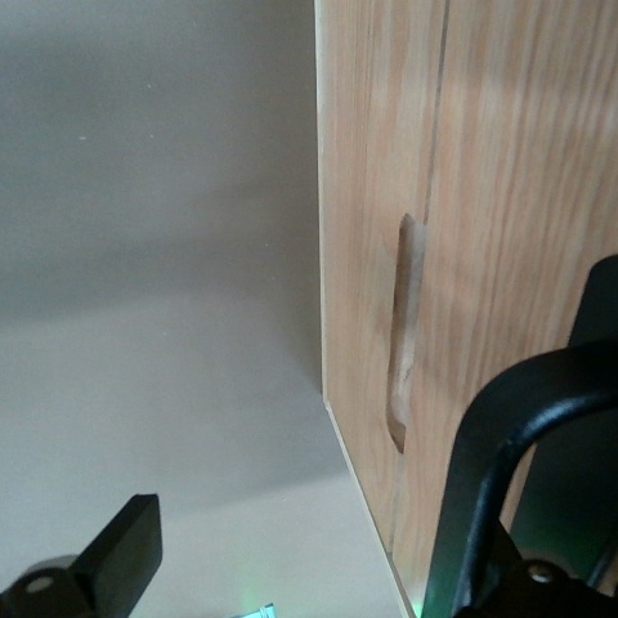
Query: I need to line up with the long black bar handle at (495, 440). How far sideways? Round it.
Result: 4 centimetres right
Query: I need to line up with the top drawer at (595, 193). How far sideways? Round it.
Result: 7 centimetres right
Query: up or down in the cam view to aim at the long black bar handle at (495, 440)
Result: Up
